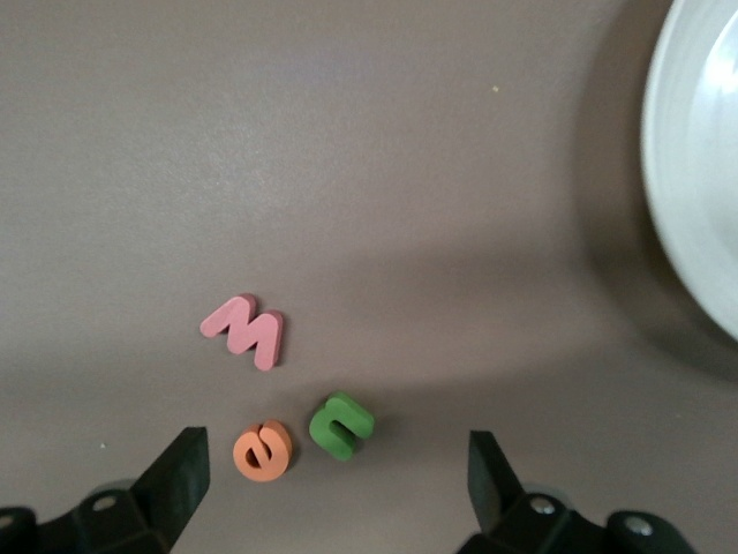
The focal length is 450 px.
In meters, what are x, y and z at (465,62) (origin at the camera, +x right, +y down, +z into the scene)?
(0.037, -0.086, 0.178)

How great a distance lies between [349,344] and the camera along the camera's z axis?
19.7cm

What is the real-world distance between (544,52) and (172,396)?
0.716ft

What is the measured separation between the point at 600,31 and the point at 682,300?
0.11 meters

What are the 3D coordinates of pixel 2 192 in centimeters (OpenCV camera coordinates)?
(-16.6, -3.9, 19.9)

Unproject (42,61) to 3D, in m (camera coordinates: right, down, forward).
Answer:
(-0.142, -0.093, 0.190)

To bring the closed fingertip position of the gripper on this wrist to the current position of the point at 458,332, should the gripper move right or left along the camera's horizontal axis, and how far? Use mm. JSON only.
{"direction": "right", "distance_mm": 48}

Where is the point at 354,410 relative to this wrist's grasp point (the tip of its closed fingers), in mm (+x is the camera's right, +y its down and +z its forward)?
(3, -3, 30)

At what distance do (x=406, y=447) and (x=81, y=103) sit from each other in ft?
0.68

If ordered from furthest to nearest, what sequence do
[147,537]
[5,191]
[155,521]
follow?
[5,191], [155,521], [147,537]

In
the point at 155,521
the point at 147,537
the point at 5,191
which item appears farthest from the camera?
the point at 5,191

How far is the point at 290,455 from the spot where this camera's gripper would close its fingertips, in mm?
50

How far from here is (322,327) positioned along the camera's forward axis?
197 millimetres

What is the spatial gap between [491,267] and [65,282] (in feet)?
0.63

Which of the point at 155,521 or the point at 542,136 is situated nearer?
the point at 155,521

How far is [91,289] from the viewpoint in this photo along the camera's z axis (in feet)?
0.66

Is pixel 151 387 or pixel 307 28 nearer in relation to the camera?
pixel 307 28

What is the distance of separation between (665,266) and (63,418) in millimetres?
280

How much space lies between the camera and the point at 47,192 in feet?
0.65

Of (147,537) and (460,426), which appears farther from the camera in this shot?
(460,426)

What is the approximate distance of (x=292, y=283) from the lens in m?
0.20

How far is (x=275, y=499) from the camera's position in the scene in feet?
0.69

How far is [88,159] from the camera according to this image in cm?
19.4

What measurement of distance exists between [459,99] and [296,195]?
0.254 feet

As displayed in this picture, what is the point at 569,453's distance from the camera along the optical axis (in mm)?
197

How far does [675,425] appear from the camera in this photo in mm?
191

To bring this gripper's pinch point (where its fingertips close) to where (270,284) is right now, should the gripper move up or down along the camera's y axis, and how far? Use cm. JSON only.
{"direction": "up", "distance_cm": 5.7}
